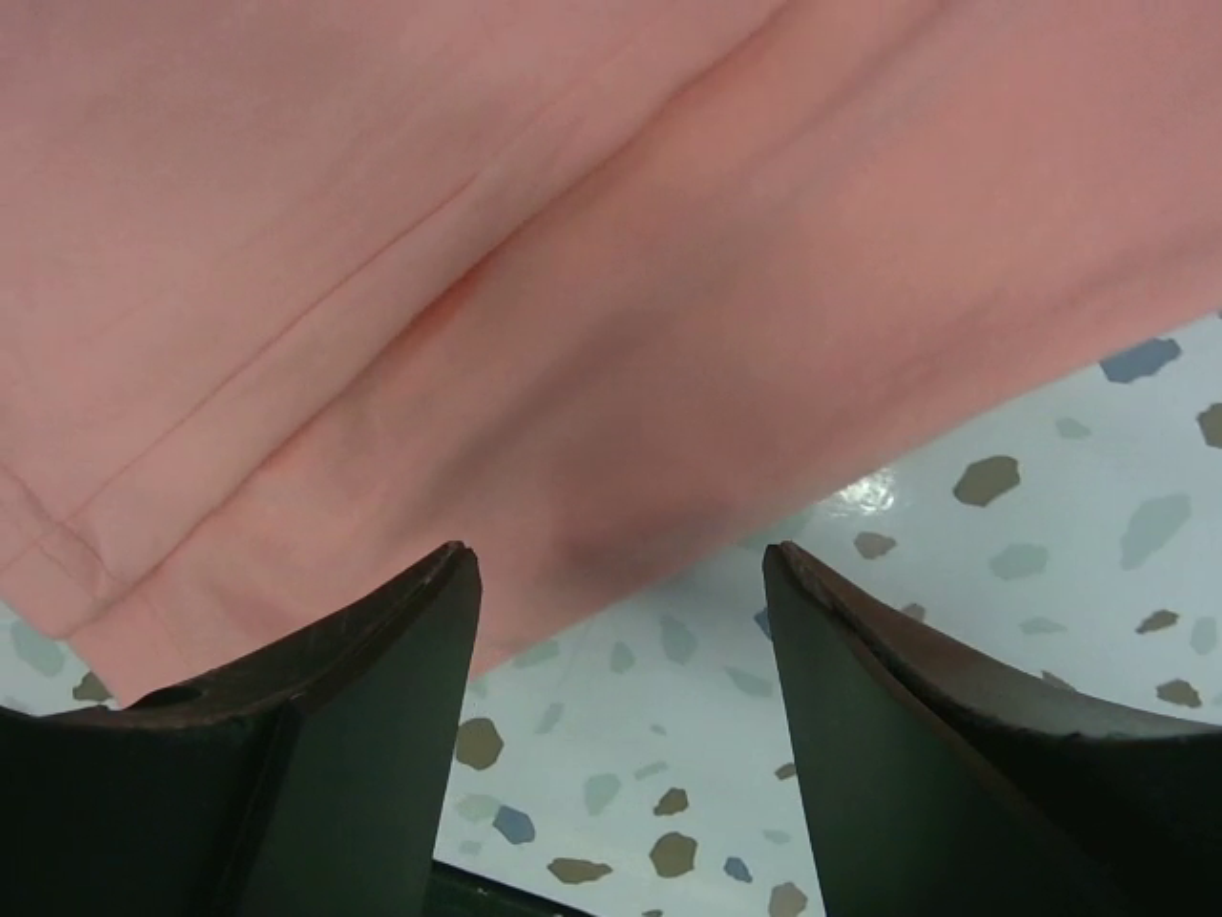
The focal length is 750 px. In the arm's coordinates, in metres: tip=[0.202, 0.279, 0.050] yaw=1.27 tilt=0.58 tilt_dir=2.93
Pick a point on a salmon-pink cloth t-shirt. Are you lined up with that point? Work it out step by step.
Salmon-pink cloth t-shirt: at (562, 285)
Spot straight below the gripper: (629, 503)
Error right in the picture ≈ -0.014 m
Error up in the picture ≈ 0.051 m
Picture right, in the arm's axes = (cos(yaw), sin(yaw)) = (cos(1.27), sin(1.27)) = (0.296, 0.955)
Picture up, in the arm's axes = (-sin(yaw), cos(yaw)) = (-0.955, 0.296)
Move = error right · picture right + error up · picture up = -0.014 · (0.296, 0.955) + 0.051 · (-0.955, 0.296) = (-0.053, 0.002) m
New position = tip + move = (0.202, 0.279) + (-0.053, 0.002) = (0.149, 0.281) m
Distance to move = √((-0.053)² + 0.002²) = 0.053 m
Lined up (within 0.02 m)? 0.053 ≥ 0.02, so no
